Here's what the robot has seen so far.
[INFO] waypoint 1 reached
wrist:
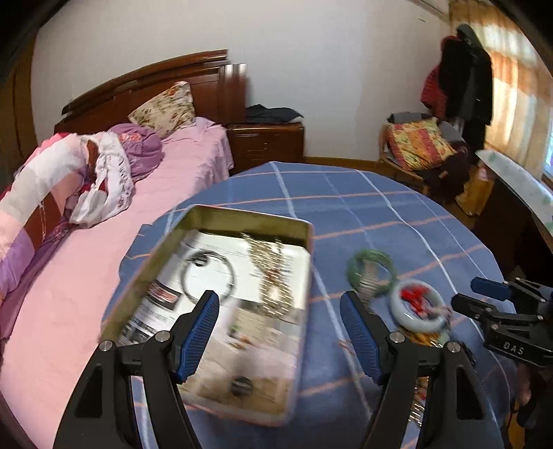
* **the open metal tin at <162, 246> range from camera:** 192 millimetres
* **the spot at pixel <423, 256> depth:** 252 millimetres
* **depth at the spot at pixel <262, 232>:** 254 millimetres
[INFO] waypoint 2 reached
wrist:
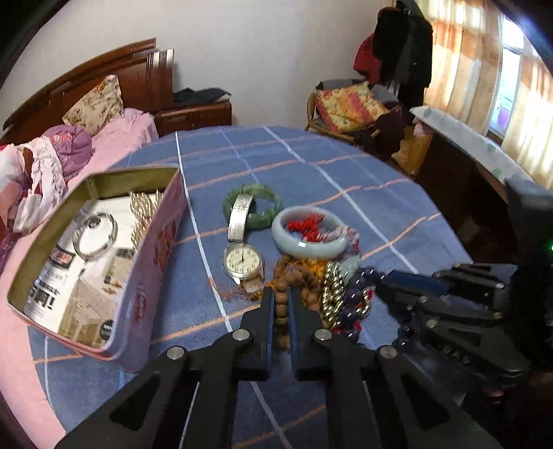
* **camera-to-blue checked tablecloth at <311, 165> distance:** 305 millimetres
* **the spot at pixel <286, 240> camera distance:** 173 millimetres
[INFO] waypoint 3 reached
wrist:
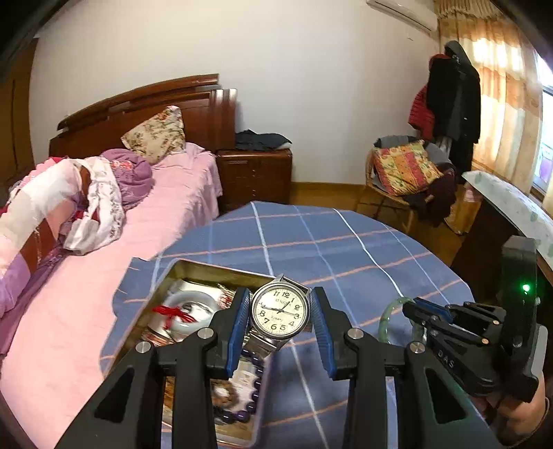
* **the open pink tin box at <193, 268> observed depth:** 273 millimetres
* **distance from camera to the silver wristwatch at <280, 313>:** 116 millimetres
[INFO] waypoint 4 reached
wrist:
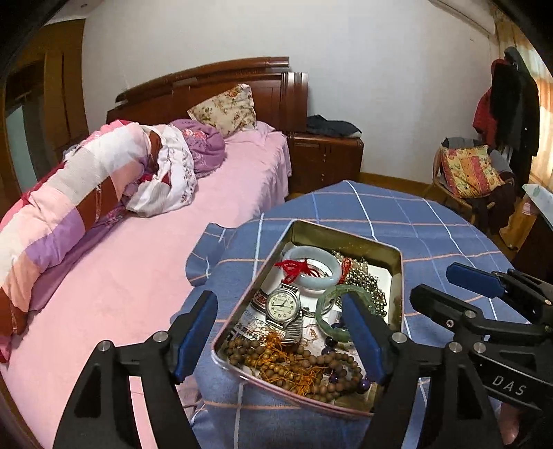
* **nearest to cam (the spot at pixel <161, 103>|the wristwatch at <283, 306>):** The wristwatch at <283, 306>
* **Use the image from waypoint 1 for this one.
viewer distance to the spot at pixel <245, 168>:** 1457 millimetres
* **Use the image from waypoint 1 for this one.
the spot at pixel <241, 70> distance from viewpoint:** 1137 millimetres
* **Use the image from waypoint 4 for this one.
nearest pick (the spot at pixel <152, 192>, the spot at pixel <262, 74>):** The spot at pixel <152, 192>
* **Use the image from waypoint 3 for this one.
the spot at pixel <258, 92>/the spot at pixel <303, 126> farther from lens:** The spot at pixel <303, 126>
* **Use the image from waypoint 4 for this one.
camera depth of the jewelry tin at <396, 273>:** 233 millimetres
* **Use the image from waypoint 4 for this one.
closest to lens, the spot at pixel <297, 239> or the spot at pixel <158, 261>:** The spot at pixel <297, 239>
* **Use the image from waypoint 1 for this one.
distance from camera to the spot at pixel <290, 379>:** 145 millimetres
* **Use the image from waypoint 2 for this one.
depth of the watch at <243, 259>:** 178 millimetres
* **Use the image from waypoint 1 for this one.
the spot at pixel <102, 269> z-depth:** 384 millimetres
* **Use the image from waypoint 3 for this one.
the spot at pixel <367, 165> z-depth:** 1244 millimetres
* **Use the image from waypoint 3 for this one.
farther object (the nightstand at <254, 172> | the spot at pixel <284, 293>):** The nightstand at <254, 172>
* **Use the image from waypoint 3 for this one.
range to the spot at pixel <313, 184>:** 1975 millimetres
